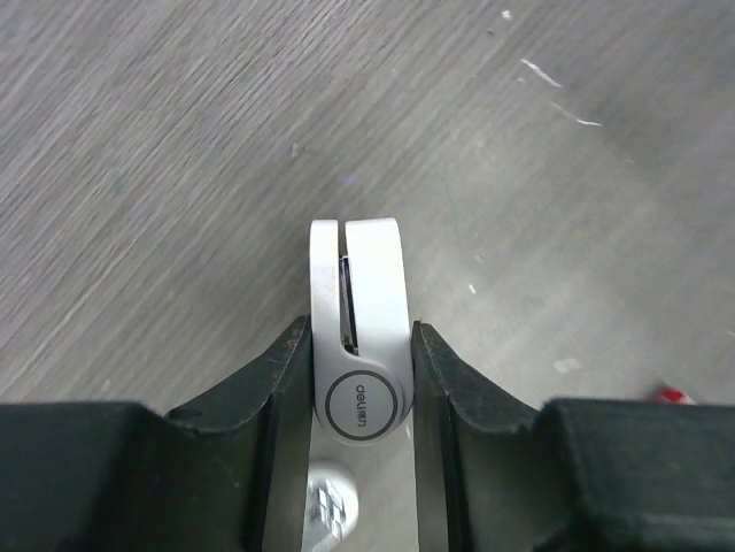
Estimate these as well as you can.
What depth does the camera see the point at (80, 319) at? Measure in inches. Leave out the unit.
6.7
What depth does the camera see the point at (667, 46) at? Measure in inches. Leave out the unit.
6.6
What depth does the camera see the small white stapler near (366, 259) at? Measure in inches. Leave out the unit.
5.0
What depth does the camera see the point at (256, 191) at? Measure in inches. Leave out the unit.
6.6
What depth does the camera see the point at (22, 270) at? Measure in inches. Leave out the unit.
6.6
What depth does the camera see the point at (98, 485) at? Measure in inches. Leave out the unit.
1.3
